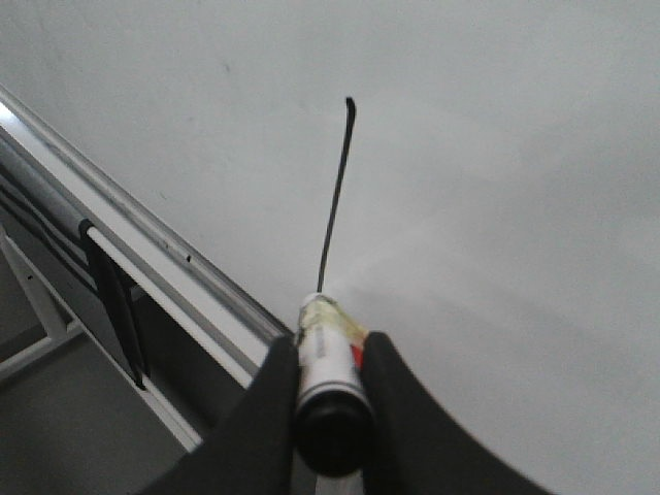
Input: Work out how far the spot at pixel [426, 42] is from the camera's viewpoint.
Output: 0.13 metres
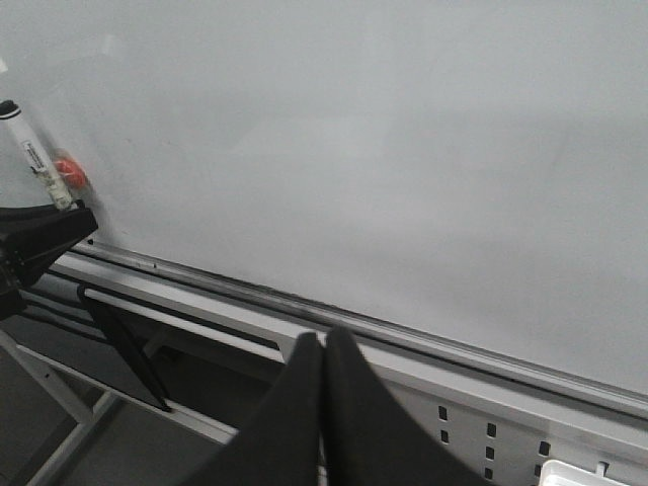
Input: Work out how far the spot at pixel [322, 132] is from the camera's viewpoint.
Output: 0.27 metres
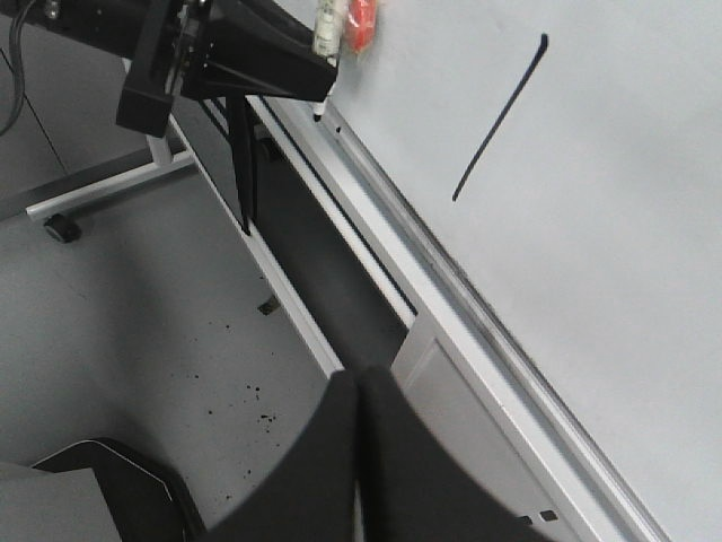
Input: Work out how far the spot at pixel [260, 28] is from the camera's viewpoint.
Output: 0.26 metres
